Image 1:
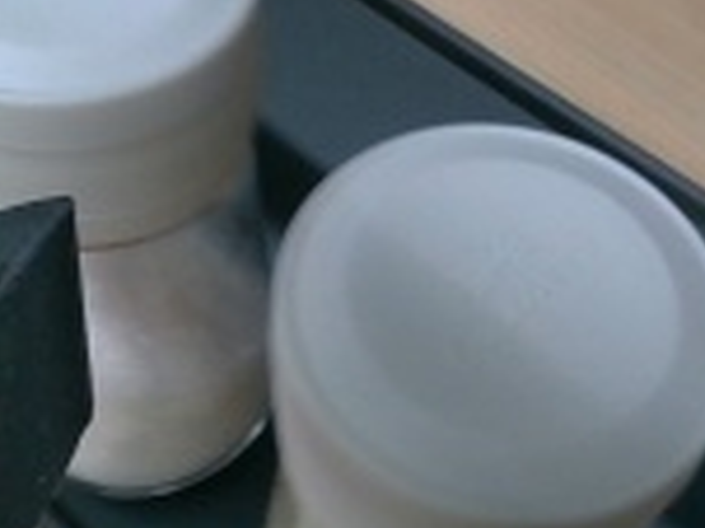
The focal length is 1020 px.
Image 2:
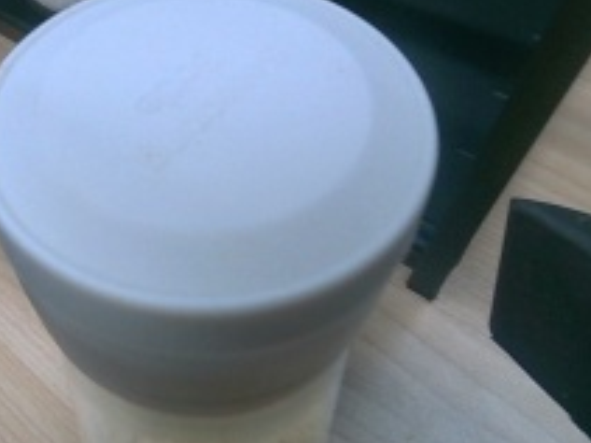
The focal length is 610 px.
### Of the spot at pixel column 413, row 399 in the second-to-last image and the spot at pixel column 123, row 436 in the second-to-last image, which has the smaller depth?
The spot at pixel column 413, row 399 in the second-to-last image.

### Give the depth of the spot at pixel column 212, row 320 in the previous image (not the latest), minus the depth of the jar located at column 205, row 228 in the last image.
134 mm.

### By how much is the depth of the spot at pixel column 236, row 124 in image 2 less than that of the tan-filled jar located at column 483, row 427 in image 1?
38 mm.

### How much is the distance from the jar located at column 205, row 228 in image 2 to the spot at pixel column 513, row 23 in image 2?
259 mm.

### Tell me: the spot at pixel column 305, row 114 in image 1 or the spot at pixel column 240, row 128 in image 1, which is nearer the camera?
The spot at pixel column 240, row 128 in image 1.

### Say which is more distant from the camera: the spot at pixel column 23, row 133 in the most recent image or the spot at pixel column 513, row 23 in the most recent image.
The spot at pixel column 513, row 23 in the most recent image.

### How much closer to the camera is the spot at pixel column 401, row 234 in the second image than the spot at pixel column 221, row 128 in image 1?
82 mm.

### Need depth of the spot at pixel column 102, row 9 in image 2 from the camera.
77 mm.

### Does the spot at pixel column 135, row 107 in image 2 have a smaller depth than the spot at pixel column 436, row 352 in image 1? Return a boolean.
True

